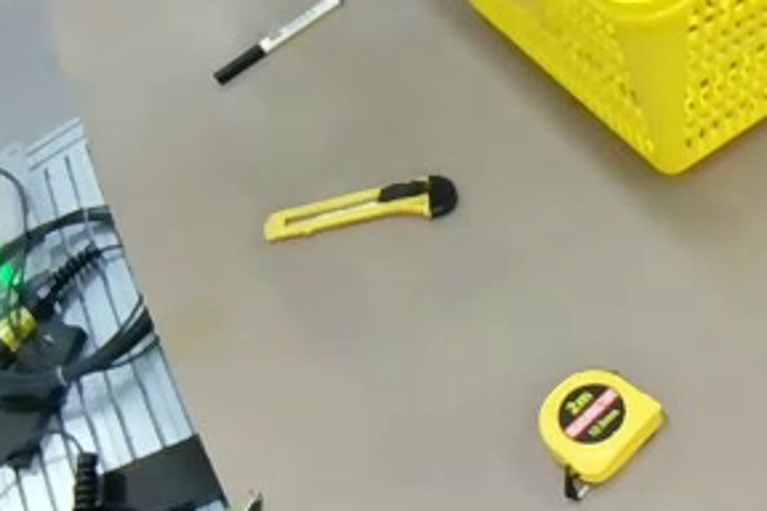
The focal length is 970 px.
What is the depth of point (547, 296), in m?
0.62
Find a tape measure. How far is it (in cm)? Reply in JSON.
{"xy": [597, 421], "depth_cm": 53.2}
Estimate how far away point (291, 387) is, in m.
0.61
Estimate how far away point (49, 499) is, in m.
0.76
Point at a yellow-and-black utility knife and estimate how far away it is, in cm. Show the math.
Position in the image: (432, 195)
Endpoints: (268, 221), (458, 193)
Size in pixels = √((458 − 268)² + (221 − 193)²) = 192 px
True size ≈ 14.5 cm
Distance = focal length × true size / size in pixels = 970 × 14.5 / 192 = 73.3 cm
